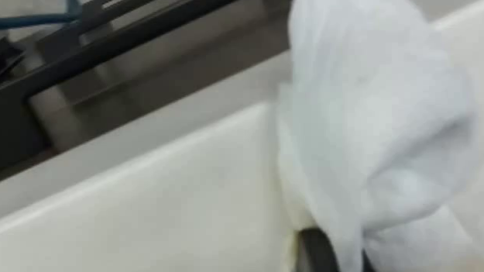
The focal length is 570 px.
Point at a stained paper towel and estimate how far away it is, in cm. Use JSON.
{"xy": [375, 104], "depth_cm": 14.4}
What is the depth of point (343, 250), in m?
0.15
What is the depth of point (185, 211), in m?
0.16
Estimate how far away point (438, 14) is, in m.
0.16
